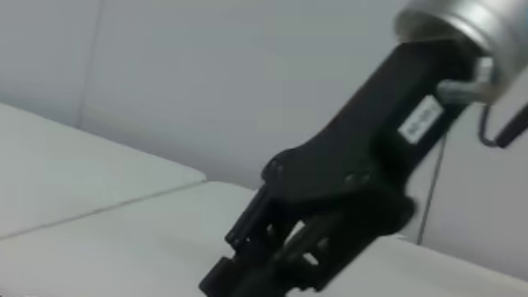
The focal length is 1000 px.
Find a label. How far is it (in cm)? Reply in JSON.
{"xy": [423, 117], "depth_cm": 46.3}
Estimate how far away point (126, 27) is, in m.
0.99
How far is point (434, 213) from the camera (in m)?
0.87
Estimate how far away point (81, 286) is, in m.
0.61
